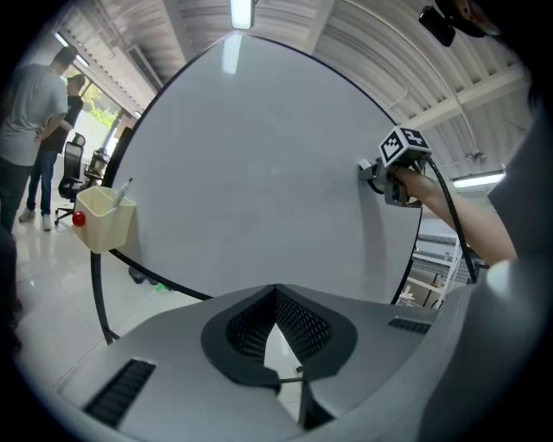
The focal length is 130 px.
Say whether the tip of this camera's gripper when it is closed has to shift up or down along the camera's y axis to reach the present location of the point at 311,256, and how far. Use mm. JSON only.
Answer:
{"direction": "down", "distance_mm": 39}

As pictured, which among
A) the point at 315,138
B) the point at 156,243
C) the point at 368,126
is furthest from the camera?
the point at 368,126

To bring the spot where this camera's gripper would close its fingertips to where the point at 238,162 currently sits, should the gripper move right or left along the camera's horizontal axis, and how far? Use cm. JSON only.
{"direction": "left", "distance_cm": 9.1}

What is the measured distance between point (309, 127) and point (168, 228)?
0.42 meters

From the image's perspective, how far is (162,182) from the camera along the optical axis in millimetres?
229

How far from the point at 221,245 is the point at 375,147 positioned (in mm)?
574

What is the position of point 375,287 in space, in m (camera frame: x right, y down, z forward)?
(0.386, 0.258, 0.402)

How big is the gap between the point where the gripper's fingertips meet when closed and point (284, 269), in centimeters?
20.6

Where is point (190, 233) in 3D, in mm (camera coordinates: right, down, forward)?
(-184, 28, 251)

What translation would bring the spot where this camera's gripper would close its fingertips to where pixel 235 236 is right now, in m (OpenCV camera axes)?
(-0.096, -0.020, 0.164)

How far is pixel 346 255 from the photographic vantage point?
1.143 feet

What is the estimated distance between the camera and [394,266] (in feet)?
1.40

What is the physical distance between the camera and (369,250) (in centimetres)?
37.2

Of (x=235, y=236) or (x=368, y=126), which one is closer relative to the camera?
(x=235, y=236)

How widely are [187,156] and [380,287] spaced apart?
0.77 metres

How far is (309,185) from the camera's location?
307 millimetres

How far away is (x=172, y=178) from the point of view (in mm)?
235

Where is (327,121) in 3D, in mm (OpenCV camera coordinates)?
(151, -291, 311)

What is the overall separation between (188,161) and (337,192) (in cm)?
37.1

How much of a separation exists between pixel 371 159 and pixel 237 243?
48.8cm

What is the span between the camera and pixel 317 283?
0.33 metres

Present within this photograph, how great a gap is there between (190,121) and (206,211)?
8.91 inches

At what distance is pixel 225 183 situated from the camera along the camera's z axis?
0.26 meters

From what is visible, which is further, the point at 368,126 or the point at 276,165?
the point at 368,126

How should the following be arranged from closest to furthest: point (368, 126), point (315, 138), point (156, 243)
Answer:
point (156, 243)
point (315, 138)
point (368, 126)

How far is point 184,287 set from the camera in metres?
0.25
